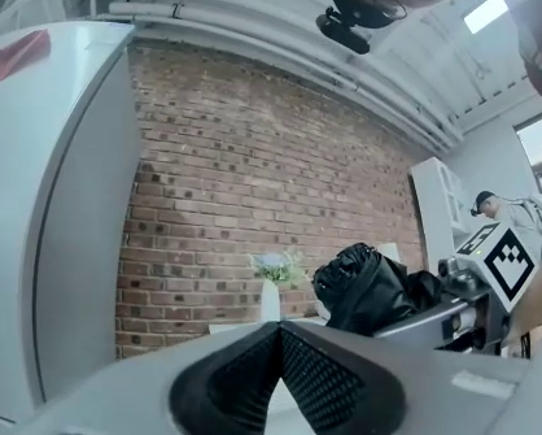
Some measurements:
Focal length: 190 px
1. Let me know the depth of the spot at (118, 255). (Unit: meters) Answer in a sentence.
Looking through the camera, the spot at (118, 255) is about 0.633 m away.
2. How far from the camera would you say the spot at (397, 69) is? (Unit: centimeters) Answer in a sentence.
The spot at (397, 69) is at a depth of 159.7 cm.
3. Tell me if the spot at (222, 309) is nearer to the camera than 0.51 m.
no
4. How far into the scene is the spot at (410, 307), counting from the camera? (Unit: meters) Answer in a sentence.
Seen from the camera, the spot at (410, 307) lies at a depth of 0.157 m.
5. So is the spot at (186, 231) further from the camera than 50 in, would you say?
no
